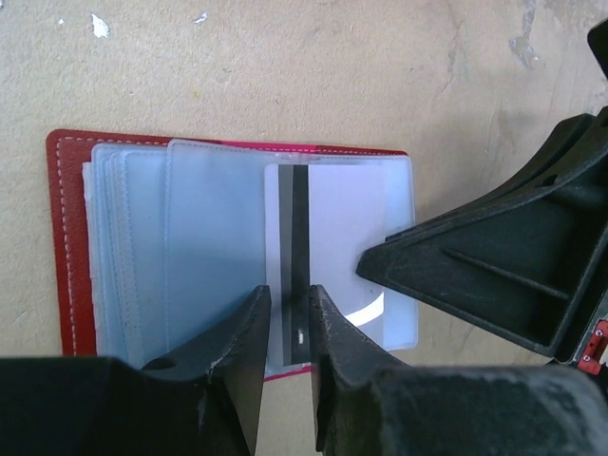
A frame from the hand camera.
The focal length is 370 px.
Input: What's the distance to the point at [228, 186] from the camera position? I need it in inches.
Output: About 5.5in.
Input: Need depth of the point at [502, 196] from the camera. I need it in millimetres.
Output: About 157mm.
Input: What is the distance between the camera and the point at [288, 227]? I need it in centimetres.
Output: About 15.3cm.
